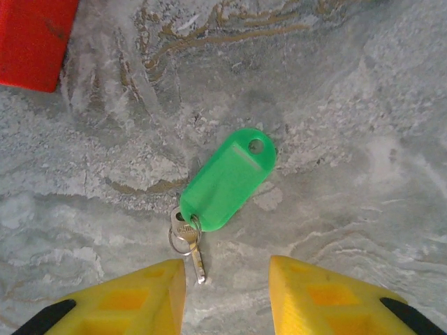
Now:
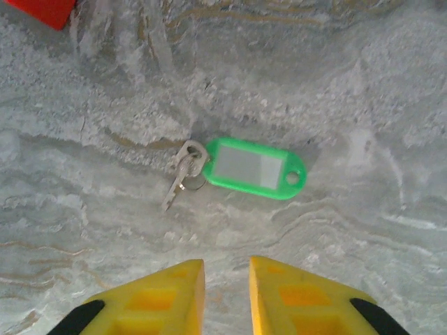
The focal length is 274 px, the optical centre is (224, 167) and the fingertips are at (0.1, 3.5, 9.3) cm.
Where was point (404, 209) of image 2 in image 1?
out of view
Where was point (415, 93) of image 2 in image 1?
[444, 82]
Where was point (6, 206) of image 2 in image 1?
[32, 264]
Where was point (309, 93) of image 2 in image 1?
[310, 107]
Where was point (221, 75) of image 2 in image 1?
[208, 106]
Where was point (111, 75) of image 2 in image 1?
[103, 125]
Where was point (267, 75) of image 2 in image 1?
[258, 95]
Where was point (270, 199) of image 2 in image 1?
[285, 231]
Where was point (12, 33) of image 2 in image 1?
[15, 103]
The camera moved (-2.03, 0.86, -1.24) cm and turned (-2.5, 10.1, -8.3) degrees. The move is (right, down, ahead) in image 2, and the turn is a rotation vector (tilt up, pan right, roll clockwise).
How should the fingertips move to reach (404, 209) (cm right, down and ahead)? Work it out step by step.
In image 1: out of view, so can't triangulate
Depth: about 12.7 cm
Right of the camera = (x - centre x) * depth / focal length = (404 - 224) * 12.7 / 274 = 8.3 cm
Down from the camera = (y - centre y) * depth / focal length = (209 - 167) * 12.7 / 274 = 1.9 cm
From the fingertips = (right, down, depth) - fingertips = (8.3, 1.9, 12.7) - (0.1, 3.5, 9.3) = (8.2, -1.6, 3.4) cm
Between the fingers? no
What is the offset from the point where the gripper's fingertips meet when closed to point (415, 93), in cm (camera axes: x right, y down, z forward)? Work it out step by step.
In image 1: (444, 82)
Lens distortion: small
Without the rotation = (444, 82) rotated by (2.5, -10.1, 8.3) degrees = (385, 106)
Parallax in x = 385 - 415 = -30 px
Pixels from centre = 385 - 224 = 161 px
Depth = (focal length * move right - pixels from centre * move ahead) / parallax = (274 * (-2.03) - 161 * (-1.24)) / (-30) = (-556.22 - (-199.64)) / (-30) = -356.58 / (-30) = 11.9 cm
Right of the camera = (x - centre x) * depth / focal length = (415 - 224) * 11.9 / 274 = 8.3 cm
Down from the camera = (y - centre y) * depth / focal length = (93 - 167) * 11.9 / 274 = -3.2 cm
From the fingertips = (right, down, depth) - fingertips = (8.3, -3.2, 11.9) - (0.1, 3.5, 9.3) = (8.2, -6.7, 2.6) cm
Between the fingers? no
